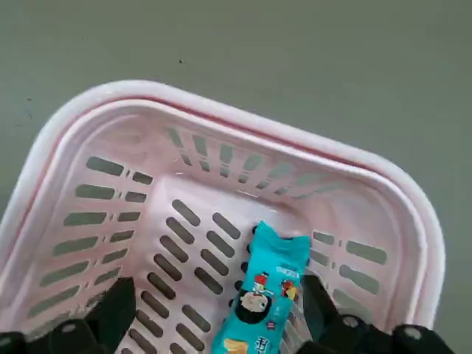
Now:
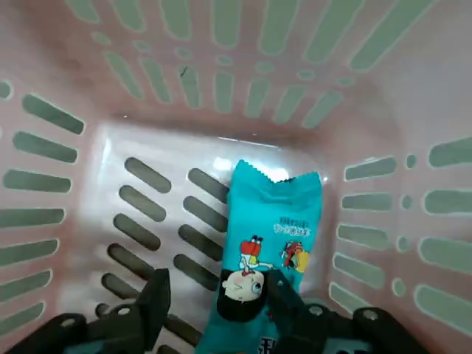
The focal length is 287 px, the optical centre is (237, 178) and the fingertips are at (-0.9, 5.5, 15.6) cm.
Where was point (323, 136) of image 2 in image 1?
[301, 207]
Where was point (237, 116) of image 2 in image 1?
[249, 187]
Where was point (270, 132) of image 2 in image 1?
[269, 197]
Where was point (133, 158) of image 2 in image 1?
[178, 200]
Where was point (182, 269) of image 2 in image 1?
[199, 277]
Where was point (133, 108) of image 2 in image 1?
[183, 168]
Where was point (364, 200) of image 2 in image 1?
[317, 256]
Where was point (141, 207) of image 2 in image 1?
[179, 233]
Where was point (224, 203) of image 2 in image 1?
[233, 239]
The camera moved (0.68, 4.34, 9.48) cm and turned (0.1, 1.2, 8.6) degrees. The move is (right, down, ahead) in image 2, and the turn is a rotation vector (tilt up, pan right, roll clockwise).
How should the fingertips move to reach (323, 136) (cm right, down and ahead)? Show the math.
In image 1: (301, 207)
Lens distortion: small
Corrected for the turn = (301, 207) rotated by (-0.1, -1.2, -8.6) degrees = (298, 198)
Parallax in y = 198 - 136 = 62 px
Pixels from centre = 198 - 178 = 20 px
Depth = (focal length · move down - pixels from centre · move ahead) / parallax = (287 · 4.34 - 20 · 9.48) / 62 = (1245.58 - 189.6) / 62 = 1055.98 / 62 = 17.0 cm
Right of the camera = (x - centre x) · depth / focal length = (323 - 237) · 17.0 / 287 = 5.1 cm
Down from the camera = (y - centre y) · depth / focal length = (136 - 178) · 17.0 / 287 = -2.5 cm
From the fingertips = (right, down, depth) - fingertips = (5.1, -2.5, 17.0) - (-0.9, 5.5, 15.6) = (6.0, -8.0, 1.4) cm
If I closed now, would that point be between the fingertips? no
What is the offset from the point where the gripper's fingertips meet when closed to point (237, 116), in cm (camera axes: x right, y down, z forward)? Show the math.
In image 1: (249, 187)
Lens distortion: small
Corrected for the turn = (249, 187) rotated by (-0.1, -1.2, -8.6) degrees = (244, 186)
Parallax in y = 186 - 116 = 70 px
Pixels from centre = 186 - 178 = 8 px
Depth = (focal length · move down - pixels from centre · move ahead) / parallax = (287 · 4.34 - 8 · 9.48) / 70 = (1245.58 - 75.84) / 70 = 1169.74 / 70 = 16.7 cm
Right of the camera = (x - centre x) · depth / focal length = (237 - 237) · 16.7 / 287 = 0.0 cm
Down from the camera = (y - centre y) · depth / focal length = (116 - 178) · 16.7 / 287 = -3.6 cm
From the fingertips = (right, down, depth) - fingertips = (0.0, -3.6, 16.7) - (-0.9, 5.5, 15.6) = (0.9, -9.1, 1.1) cm
If I closed now, would that point be between the fingertips? no
